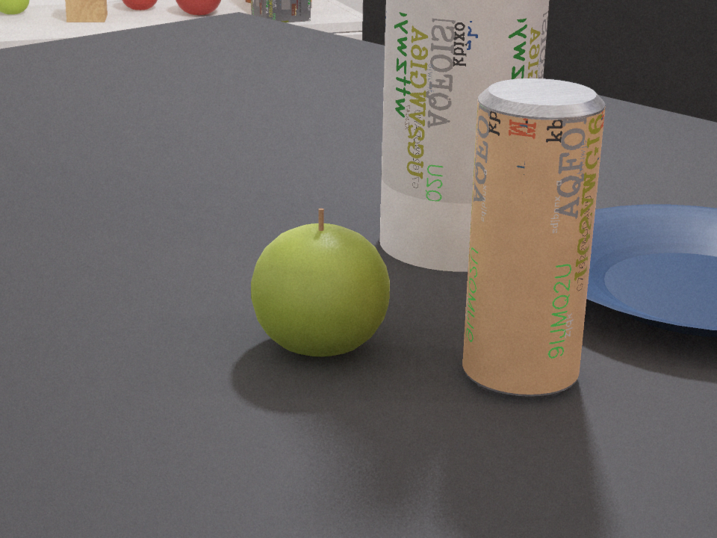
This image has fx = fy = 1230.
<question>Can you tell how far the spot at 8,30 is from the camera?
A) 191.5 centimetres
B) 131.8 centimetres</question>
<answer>A) 191.5 centimetres</answer>
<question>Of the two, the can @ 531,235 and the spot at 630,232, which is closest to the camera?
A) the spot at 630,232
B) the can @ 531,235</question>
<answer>B) the can @ 531,235</answer>
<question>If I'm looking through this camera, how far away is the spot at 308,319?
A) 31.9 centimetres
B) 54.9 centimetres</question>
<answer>B) 54.9 centimetres</answer>
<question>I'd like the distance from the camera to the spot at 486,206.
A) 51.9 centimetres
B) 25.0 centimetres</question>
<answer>A) 51.9 centimetres</answer>
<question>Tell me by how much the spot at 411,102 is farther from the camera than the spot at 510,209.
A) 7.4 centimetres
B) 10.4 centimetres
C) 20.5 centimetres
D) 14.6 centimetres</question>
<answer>D) 14.6 centimetres</answer>
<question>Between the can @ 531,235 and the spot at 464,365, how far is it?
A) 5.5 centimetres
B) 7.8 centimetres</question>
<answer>B) 7.8 centimetres</answer>
